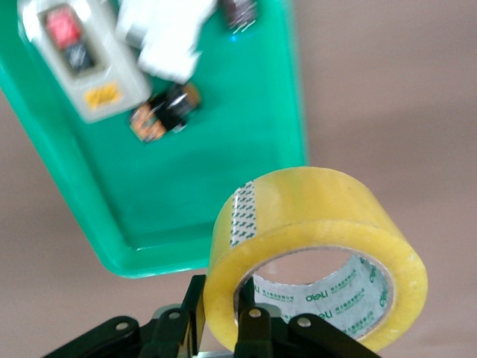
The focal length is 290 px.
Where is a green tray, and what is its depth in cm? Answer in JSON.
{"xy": [144, 201], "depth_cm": 35.0}
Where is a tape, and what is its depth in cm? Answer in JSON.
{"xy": [292, 210], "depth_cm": 12.1}
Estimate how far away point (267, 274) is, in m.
0.41
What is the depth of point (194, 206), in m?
0.35
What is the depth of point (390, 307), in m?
0.14
